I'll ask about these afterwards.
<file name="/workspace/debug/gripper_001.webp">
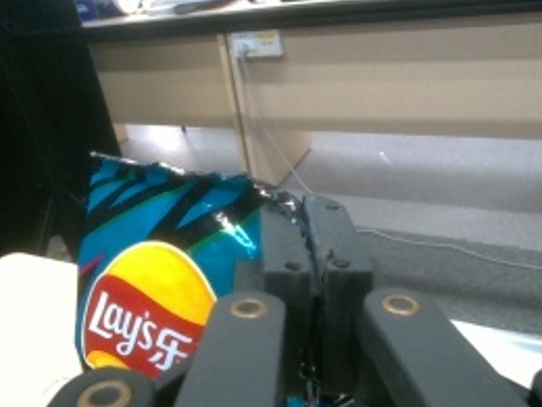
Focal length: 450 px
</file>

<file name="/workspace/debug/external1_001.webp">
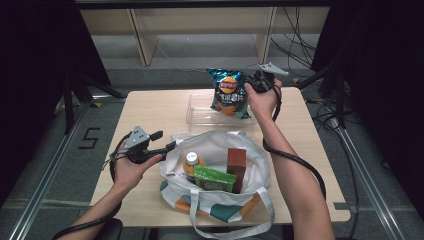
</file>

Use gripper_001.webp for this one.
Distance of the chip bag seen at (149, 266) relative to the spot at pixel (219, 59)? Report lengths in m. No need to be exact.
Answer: 1.4m
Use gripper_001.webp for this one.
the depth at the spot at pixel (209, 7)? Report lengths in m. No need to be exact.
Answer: 1.5m
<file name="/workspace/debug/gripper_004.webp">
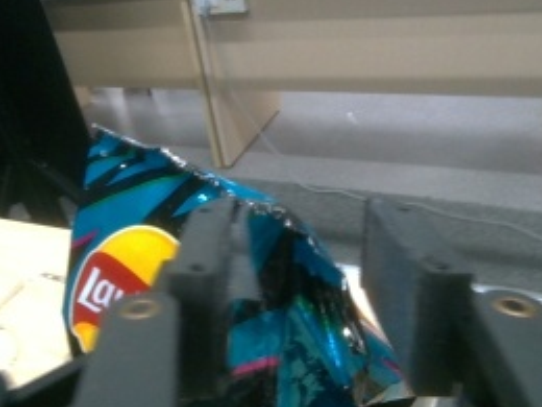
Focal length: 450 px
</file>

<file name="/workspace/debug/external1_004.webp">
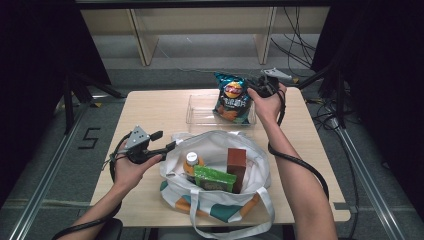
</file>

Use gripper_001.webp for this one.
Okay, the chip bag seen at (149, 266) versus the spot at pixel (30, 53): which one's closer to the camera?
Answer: the chip bag seen at (149, 266)
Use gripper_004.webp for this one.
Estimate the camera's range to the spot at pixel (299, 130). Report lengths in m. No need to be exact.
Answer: 1.9m
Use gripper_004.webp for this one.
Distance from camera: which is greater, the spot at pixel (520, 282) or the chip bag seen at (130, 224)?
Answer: the spot at pixel (520, 282)
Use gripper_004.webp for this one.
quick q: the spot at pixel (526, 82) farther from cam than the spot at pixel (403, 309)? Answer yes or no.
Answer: yes
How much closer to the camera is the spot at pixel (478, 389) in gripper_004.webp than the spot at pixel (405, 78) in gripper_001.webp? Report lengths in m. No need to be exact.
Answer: 1.2m
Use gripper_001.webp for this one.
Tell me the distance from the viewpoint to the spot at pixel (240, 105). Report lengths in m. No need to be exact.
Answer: 1.5m
